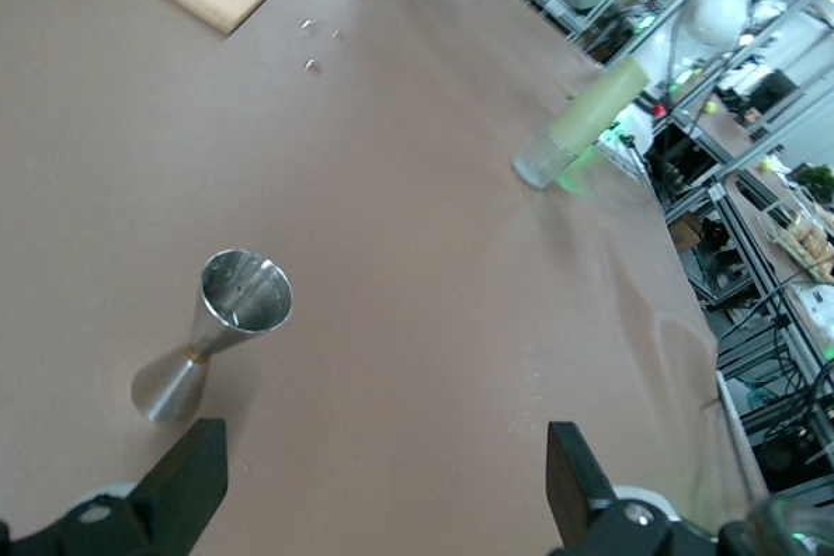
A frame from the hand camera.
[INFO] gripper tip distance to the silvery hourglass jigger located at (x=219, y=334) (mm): 130
